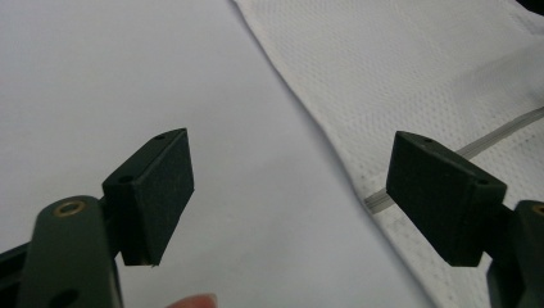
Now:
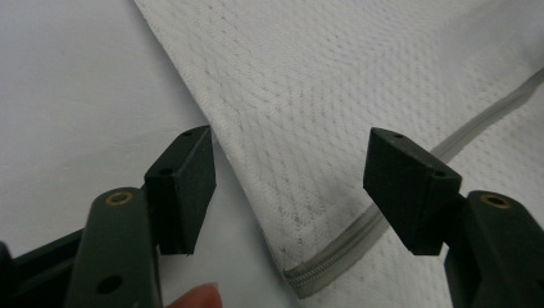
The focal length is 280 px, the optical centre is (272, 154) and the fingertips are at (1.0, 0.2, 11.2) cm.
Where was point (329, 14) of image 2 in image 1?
[378, 76]
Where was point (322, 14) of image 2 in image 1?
[374, 76]
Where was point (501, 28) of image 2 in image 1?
[506, 78]
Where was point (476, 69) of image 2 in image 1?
[487, 104]
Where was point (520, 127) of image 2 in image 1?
[526, 140]
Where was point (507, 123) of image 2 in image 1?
[515, 137]
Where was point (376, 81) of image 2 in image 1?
[412, 111]
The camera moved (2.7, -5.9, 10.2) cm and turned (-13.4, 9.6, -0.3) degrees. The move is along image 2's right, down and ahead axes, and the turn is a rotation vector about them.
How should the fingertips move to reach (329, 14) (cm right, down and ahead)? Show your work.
Match in image 1: (378, 76)
Lens distortion: small
With the camera's turn undone = (378, 76) rotated by (13.4, -9.6, 0.3) degrees = (335, 6)
Disparity in y = 6 - 14 = -8 px, too small to triangulate
Estimated depth ~ 16.0 cm
Right of the camera = (x - centre x) * depth / focal length = (329 - 272) * 16.0 / 280 = 3.3 cm
Down from the camera = (y - centre y) * depth / focal length = (14 - 154) * 16.0 / 280 = -8.0 cm
From the fingertips = (right, down, depth) - fingertips = (3.3, -8.0, 16.0) - (1.0, 0.2, 11.2) = (2.3, -8.2, 4.8) cm
Would the fingertips close on that exact spot? no
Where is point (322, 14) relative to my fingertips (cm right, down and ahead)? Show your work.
Match in image 1: (374, 76)
Lens distortion: small
With the camera's turn undone = (374, 76) rotated by (13.4, -9.6, 0.3) degrees = (331, 5)
Disparity in x = 331 - 322 = 9 px, too small to triangulate
Estimated depth ~ 15.8 cm
Right of the camera = (x - centre x) * depth / focal length = (322 - 272) * 15.8 / 280 = 2.8 cm
Down from the camera = (y - centre y) * depth / focal length = (14 - 154) * 15.8 / 280 = -7.9 cm
From the fingertips = (right, down, depth) - fingertips = (2.8, -7.9, 15.8) - (1.0, 0.2, 11.2) = (1.8, -8.1, 4.6) cm
Would the fingertips close on that exact spot? no
